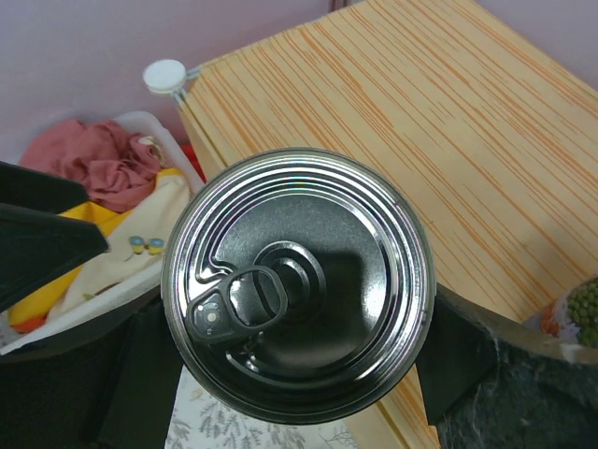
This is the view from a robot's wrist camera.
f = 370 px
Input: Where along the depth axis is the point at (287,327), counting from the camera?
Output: 11.1 cm
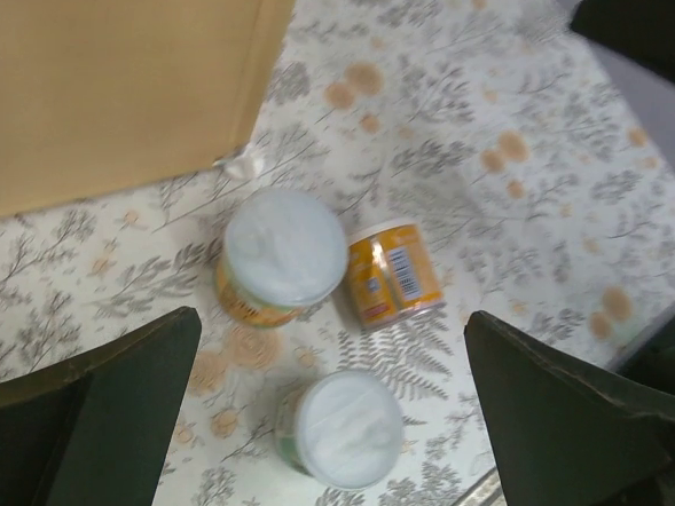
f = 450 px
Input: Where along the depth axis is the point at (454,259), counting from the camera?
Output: 41.4 cm
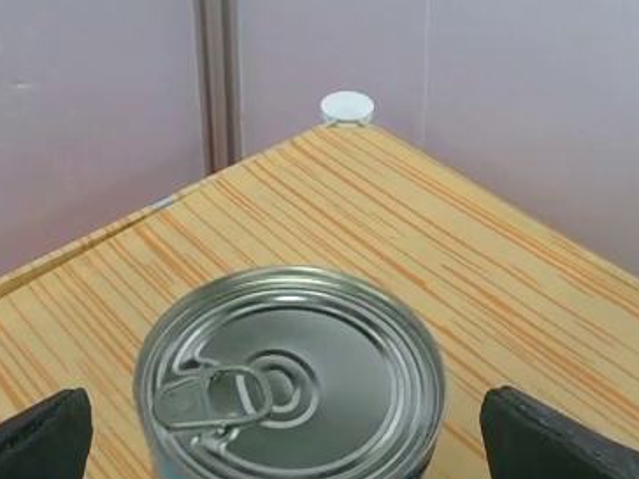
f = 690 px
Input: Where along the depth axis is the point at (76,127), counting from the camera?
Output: 61.2 cm
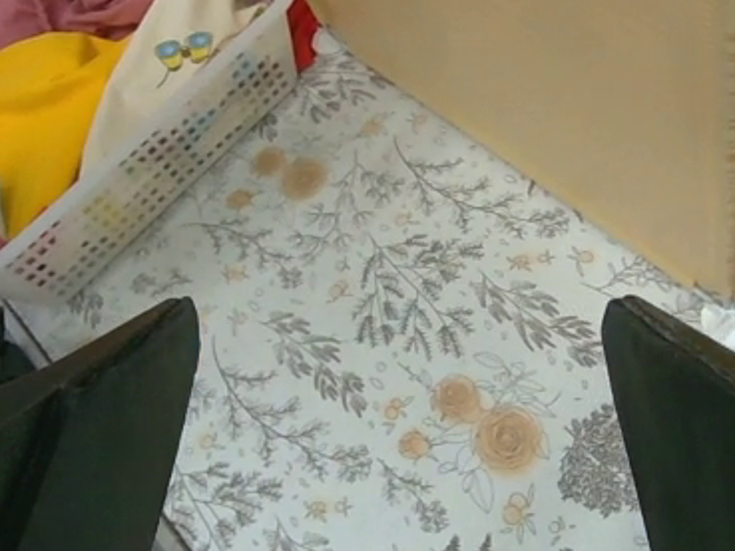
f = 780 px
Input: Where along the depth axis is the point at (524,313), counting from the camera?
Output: 49.8 cm
